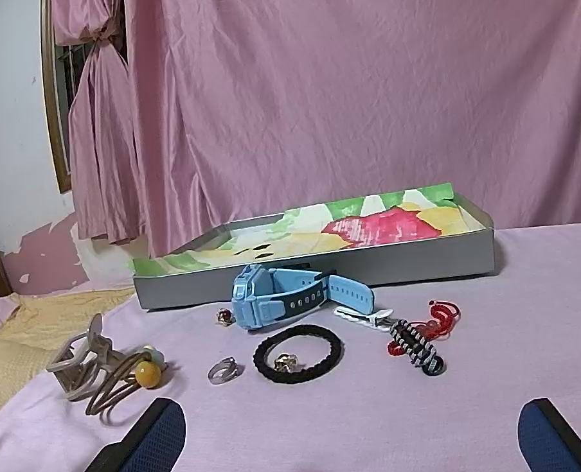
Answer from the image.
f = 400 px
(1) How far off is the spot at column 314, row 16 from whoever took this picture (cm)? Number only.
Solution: 110.3
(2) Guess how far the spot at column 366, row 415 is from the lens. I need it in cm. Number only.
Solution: 17.2
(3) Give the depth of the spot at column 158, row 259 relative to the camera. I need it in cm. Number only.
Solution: 44.6
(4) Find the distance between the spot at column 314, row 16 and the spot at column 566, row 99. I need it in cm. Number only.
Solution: 79.9
